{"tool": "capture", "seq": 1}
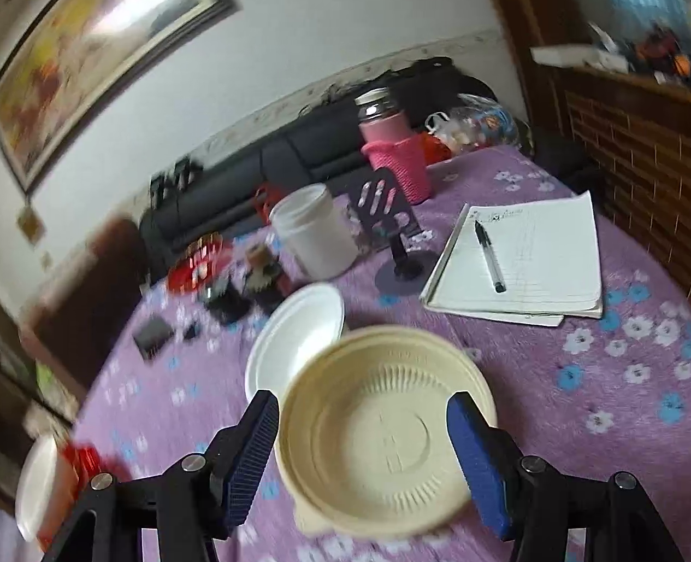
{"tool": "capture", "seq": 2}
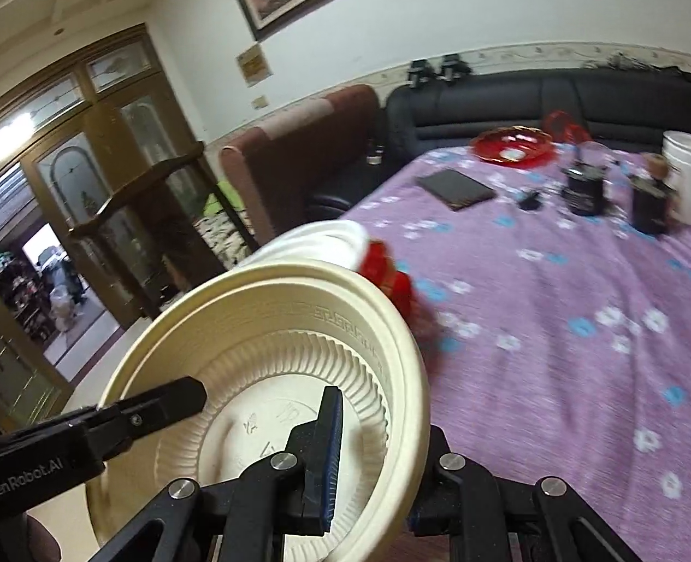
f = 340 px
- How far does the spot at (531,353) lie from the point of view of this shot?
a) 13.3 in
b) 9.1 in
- b)
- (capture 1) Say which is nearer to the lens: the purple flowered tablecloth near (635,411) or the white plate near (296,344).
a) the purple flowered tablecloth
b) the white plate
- a)
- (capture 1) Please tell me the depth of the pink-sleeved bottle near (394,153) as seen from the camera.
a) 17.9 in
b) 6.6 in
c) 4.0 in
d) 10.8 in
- a)
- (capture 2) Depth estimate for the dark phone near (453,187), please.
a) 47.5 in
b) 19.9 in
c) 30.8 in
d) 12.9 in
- b)
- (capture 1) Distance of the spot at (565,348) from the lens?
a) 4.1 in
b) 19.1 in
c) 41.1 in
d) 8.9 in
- d)
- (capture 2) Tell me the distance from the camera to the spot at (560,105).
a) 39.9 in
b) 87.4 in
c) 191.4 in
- a)
